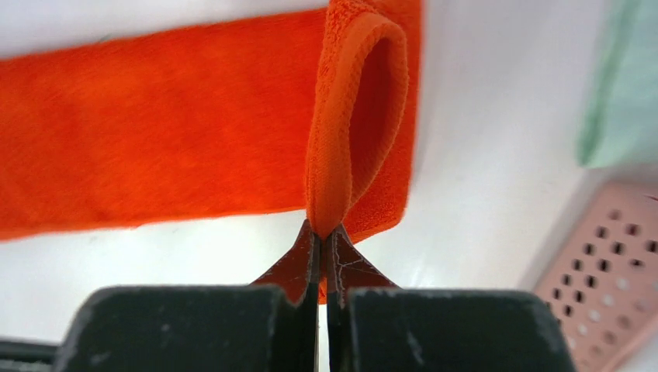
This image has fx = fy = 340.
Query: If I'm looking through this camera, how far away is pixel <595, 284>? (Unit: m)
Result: approx. 0.218 metres
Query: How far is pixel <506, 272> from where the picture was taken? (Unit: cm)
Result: approx. 27.5 centimetres
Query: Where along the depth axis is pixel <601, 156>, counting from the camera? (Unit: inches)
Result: approx. 8.2 inches
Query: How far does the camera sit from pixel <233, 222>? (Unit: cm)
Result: approx. 25.4 centimetres
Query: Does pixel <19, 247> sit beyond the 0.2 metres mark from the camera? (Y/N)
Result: Y
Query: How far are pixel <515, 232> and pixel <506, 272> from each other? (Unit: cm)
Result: approx. 4.2 centimetres
